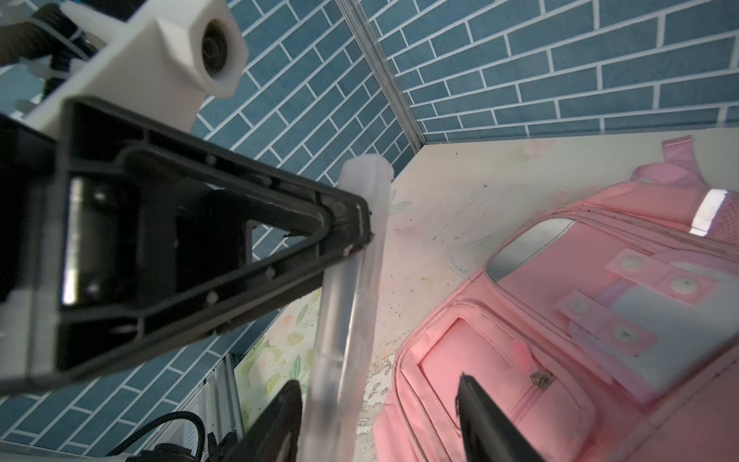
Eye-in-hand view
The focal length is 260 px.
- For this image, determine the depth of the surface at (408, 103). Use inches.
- 28 in
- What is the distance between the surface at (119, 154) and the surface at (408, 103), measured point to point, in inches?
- 29 in
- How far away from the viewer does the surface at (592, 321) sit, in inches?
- 8 in
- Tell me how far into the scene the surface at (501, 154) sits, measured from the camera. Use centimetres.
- 51 cm
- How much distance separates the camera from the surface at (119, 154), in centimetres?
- 7 cm
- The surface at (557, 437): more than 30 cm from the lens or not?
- No
